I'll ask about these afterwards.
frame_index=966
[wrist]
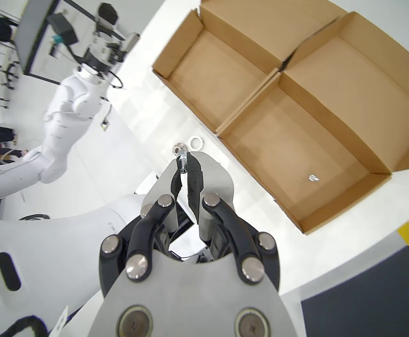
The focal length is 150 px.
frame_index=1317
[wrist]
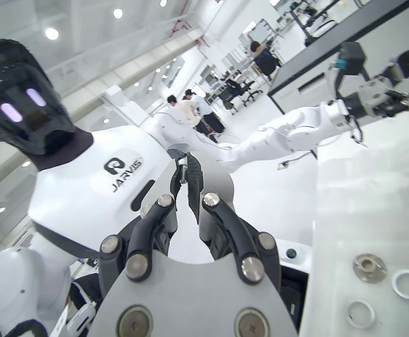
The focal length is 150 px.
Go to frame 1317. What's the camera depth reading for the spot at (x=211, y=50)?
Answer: Around 489.3 centimeters.
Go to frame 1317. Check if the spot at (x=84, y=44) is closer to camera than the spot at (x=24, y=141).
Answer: no
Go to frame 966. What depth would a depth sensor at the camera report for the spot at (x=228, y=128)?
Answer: Somewhere near 40.9 centimeters.
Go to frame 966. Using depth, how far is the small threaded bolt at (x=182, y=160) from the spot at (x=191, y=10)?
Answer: About 54.1 centimeters.
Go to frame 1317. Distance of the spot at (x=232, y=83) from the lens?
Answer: Estimated at 301.3 centimeters.
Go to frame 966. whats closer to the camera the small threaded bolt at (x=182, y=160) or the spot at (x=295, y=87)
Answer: The small threaded bolt at (x=182, y=160), I think.
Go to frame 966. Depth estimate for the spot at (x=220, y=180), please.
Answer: Looks like 9.9 centimeters.
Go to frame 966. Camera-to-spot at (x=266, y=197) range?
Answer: About 42.1 centimeters from the camera.
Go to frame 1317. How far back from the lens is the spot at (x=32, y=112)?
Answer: The camera is 28.4 centimeters from the spot at (x=32, y=112).
